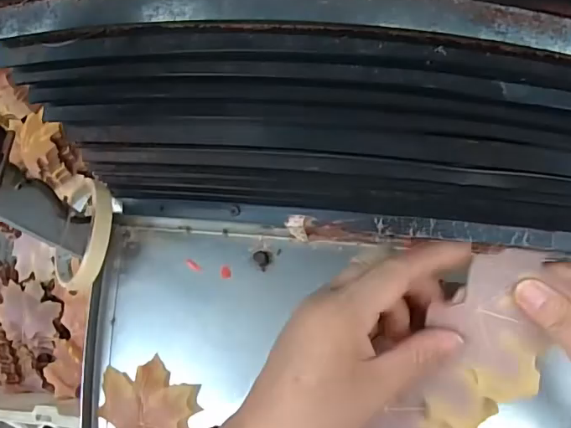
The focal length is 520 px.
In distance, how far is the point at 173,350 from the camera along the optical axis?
384 millimetres

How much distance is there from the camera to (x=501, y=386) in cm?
26.0

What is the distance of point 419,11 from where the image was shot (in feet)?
0.584

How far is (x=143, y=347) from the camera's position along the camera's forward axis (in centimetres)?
39.0

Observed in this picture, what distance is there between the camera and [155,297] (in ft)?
1.307

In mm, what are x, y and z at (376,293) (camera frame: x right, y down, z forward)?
(41, 35, 227)

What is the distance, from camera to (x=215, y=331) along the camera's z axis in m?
0.382

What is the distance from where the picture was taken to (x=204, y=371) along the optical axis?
0.376 m

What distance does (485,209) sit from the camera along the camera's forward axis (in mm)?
327

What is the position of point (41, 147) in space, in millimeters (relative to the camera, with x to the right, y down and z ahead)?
(-317, -89, 603)

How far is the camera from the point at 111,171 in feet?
1.119
